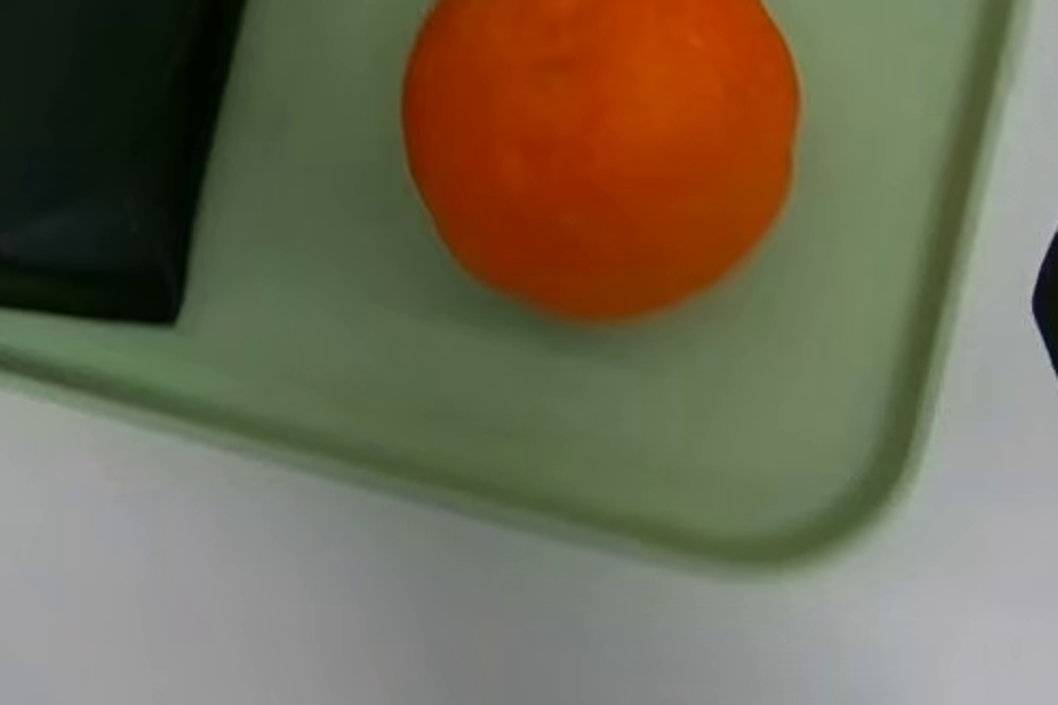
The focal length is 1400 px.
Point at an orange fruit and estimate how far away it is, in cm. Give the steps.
Pixel: (598, 78)
Edges: (421, 197), (782, 39)
Size in the image = √((782 − 421)² + (197 − 39)²) = 394 px
Physical size ≈ 6.7 cm
Depth = focal length × physical size ÷ size in the image = 1400 × 6.7 ÷ 394 = 23.8 cm
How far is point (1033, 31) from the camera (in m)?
0.284
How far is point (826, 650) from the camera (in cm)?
28.5
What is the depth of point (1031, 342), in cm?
28.0
